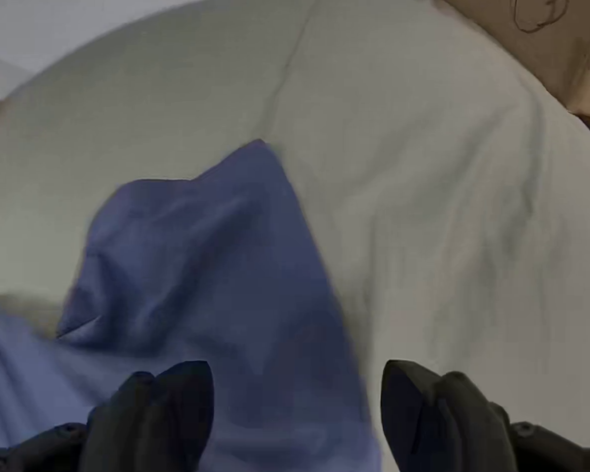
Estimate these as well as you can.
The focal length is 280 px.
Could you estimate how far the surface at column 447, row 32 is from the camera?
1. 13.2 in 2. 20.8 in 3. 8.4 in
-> 1
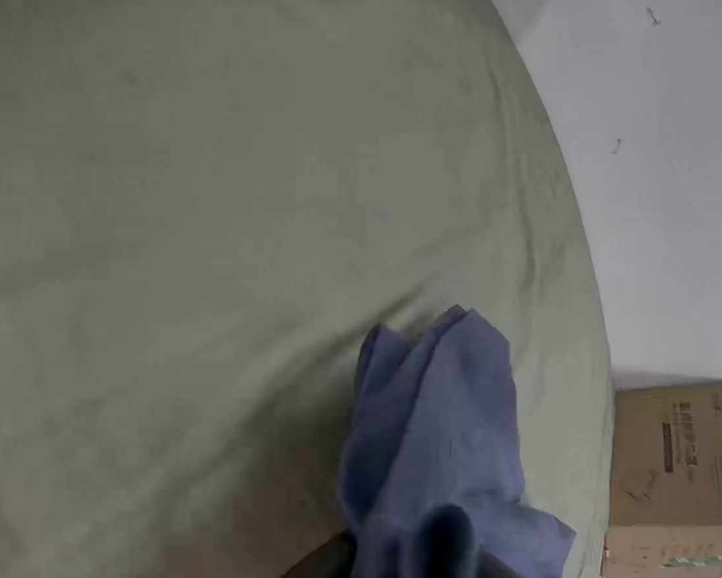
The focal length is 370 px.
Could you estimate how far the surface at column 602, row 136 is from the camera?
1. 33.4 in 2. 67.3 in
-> 1
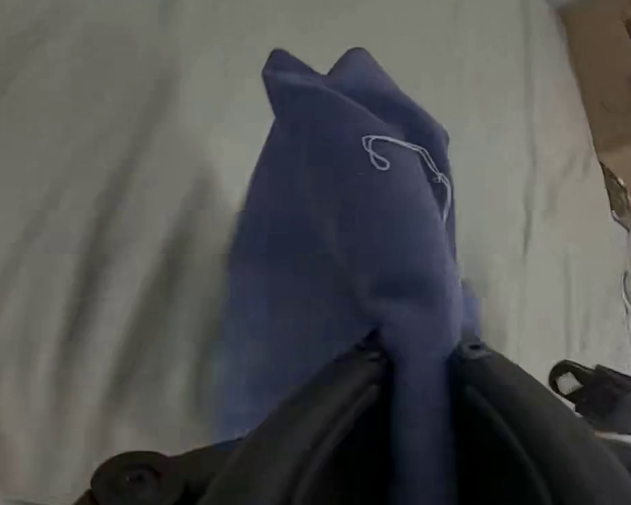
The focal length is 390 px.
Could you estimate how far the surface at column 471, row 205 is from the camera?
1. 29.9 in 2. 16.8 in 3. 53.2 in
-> 2
